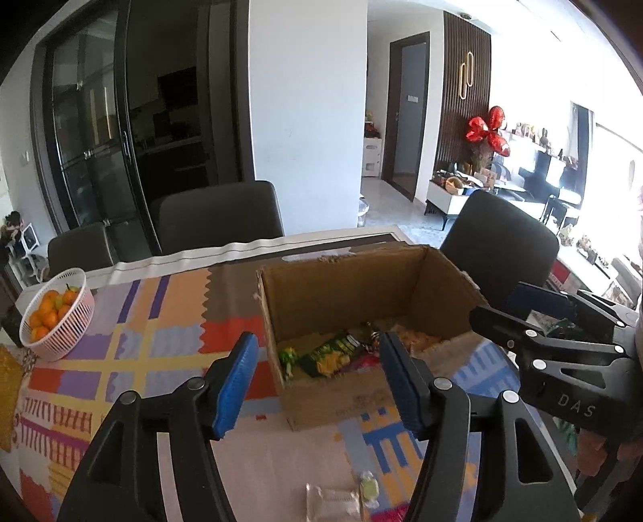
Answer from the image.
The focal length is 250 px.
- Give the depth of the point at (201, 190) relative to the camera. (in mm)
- It's 643 mm away.
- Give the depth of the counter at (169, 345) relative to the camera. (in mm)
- It's 354 mm away.
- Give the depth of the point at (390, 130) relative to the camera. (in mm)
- It's 2949 mm away.
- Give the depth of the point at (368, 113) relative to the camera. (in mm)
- It's 3233 mm away.
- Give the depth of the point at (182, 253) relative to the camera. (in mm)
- It's 567 mm away.
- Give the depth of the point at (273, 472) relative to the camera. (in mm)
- It's 218 mm away.
